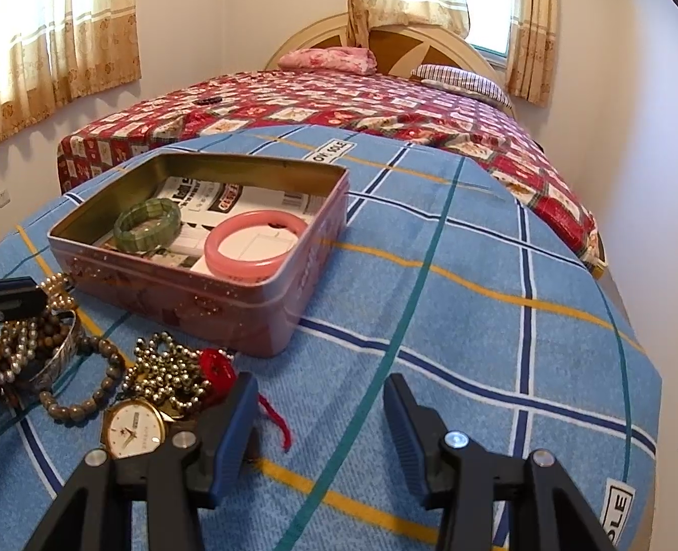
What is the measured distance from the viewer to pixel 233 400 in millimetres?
91

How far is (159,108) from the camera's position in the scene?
2.541 feet

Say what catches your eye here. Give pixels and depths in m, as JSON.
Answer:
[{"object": "bed", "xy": [327, 103], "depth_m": 0.654}]

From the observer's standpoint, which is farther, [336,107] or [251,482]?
[336,107]

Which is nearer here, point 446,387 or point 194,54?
point 446,387

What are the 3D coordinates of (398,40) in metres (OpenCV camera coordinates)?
(0.462, -1.715, 1.746)

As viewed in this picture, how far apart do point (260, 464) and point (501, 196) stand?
338 mm

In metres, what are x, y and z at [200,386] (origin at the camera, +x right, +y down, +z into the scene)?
(-0.062, 0.049, 0.124)

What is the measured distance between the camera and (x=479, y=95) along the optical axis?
4.960 feet

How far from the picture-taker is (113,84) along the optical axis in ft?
4.442

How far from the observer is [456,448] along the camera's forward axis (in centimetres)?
6.8

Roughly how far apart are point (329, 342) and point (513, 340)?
112 mm

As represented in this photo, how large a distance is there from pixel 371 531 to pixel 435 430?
0.171ft

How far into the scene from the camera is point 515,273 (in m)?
0.211

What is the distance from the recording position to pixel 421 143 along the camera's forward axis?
447 millimetres

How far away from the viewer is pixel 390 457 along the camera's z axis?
0.111 meters

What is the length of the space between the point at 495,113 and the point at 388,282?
1.536m

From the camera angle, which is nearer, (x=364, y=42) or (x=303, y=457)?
(x=303, y=457)
